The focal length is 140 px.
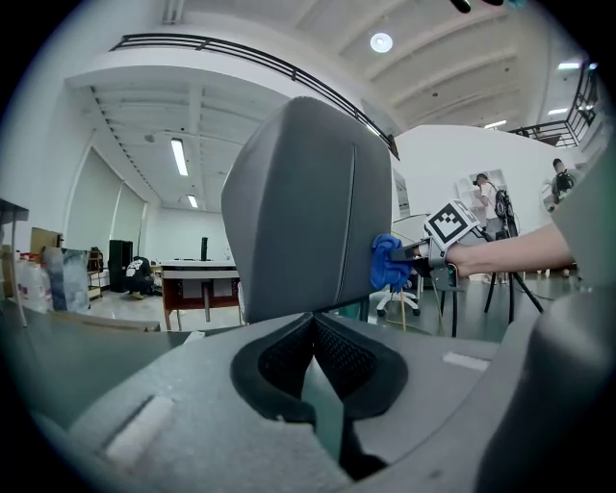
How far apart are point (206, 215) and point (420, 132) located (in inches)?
283.33

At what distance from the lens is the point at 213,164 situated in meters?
2.772

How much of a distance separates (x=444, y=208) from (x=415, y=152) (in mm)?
4340

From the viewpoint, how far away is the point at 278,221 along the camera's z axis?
208 millimetres

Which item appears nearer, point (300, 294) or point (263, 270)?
point (263, 270)

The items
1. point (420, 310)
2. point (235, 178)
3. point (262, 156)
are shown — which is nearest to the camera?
point (262, 156)

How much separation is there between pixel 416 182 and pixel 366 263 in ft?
12.984

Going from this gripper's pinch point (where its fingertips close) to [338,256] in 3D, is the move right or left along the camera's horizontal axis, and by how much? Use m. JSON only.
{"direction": "right", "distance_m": 0.045}

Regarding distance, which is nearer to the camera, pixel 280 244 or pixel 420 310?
pixel 280 244

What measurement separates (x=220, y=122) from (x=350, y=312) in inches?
120.54

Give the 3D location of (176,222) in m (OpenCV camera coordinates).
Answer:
(-4.651, -0.697, 3.967)

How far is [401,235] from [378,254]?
1334mm

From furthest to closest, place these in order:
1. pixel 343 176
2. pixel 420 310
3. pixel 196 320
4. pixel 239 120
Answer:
pixel 239 120 > pixel 196 320 > pixel 420 310 > pixel 343 176

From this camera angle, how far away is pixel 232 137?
2.087 m

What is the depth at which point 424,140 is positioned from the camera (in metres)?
2.699

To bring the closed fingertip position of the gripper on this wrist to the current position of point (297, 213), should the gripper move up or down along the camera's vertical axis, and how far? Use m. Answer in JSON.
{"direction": "up", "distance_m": 0.099}

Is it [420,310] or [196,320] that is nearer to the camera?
[420,310]

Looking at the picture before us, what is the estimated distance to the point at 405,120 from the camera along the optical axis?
3.576 metres

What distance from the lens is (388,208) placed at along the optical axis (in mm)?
343

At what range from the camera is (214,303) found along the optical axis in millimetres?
1028

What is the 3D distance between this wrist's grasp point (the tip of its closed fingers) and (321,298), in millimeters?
174

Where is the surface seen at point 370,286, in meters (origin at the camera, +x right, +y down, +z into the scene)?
(0.152, 0.112, 0.351)

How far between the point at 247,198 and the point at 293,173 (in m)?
0.079

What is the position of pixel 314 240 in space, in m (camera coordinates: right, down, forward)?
(0.006, -0.005, 0.244)

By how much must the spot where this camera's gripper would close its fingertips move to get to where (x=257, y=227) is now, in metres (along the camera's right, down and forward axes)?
(-0.084, -0.075, 0.089)

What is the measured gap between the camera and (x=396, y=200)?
101.04 inches

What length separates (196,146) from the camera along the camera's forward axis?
2.035 metres
